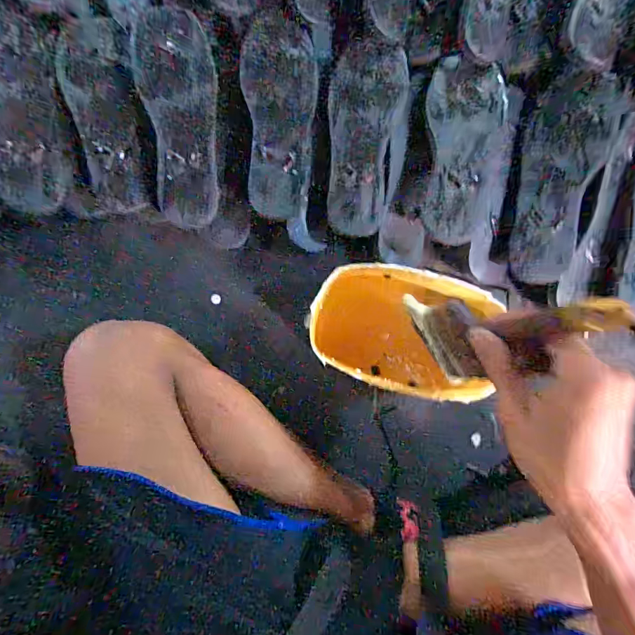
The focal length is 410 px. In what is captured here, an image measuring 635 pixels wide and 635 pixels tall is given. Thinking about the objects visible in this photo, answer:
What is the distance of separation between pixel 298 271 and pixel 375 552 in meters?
0.314

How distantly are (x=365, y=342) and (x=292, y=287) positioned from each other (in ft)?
0.383

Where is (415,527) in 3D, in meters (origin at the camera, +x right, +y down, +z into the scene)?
(0.098, 0.209, 0.420)

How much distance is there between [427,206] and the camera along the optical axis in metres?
0.490

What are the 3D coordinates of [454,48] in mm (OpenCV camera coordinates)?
(164, -324, 493)

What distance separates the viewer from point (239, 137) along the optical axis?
0.476 metres

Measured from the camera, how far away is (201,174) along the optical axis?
475 mm

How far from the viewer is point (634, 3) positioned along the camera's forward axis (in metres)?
0.479

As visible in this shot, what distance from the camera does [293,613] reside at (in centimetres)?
38.1

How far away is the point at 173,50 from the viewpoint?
0.479 m

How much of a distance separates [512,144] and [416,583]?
0.486m

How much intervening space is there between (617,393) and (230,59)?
51.3 centimetres

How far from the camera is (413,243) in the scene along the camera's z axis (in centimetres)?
49.3

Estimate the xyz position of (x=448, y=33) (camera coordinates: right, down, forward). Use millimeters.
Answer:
(157, -341, 490)

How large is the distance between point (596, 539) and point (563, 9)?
1.853 feet

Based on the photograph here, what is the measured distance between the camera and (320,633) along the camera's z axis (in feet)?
1.232

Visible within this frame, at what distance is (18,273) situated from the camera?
406mm

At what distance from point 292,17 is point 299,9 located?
0.011 m
